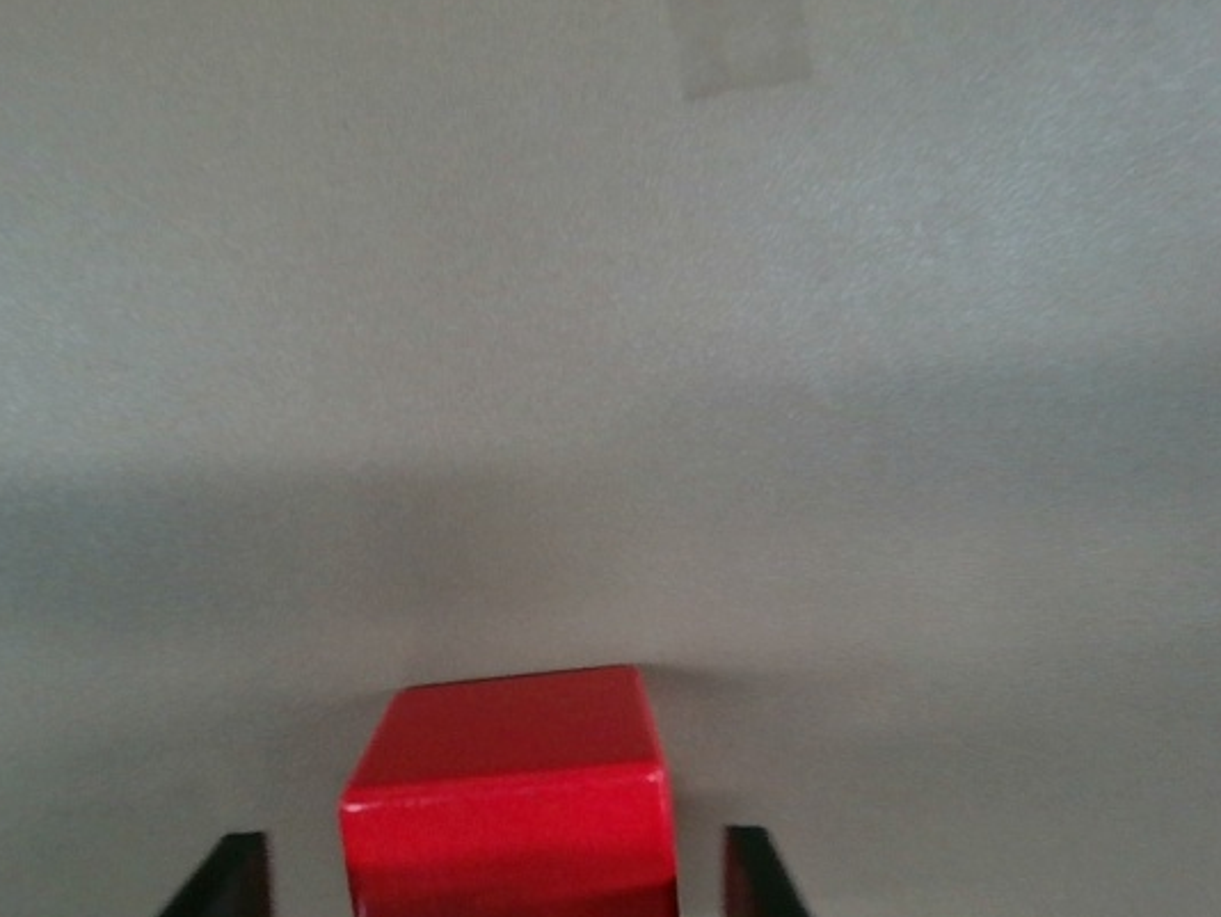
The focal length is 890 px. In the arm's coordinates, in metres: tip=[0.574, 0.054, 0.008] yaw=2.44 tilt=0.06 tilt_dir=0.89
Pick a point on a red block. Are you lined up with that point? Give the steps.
Red block: pixel (515, 867)
Spot straight below the gripper: (500, 857)
Error right in the image ~ 0.005 m
Error up in the image ~ 0.016 m
Image right, in the arm's axes = (cos(yaw), sin(yaw)) = (cos(2.44), sin(2.44)) = (-0.764, 0.645)
Image up, in the arm's axes = (-sin(yaw), cos(yaw)) = (-0.645, -0.764)
Move = error right * image right + error up * image up = 0.005 * (-0.764, 0.645) + 0.016 * (-0.645, -0.764) = (-0.014, -0.009) m
New position = tip + move = (0.574, 0.054) + (-0.014, -0.009) = (0.560, 0.045) m
Length of the move = sqrt((-0.014)**2 + (-0.009)**2) = 0.017 m
Lined up (within 0.02 m)? 0.017 < 0.02, so yes
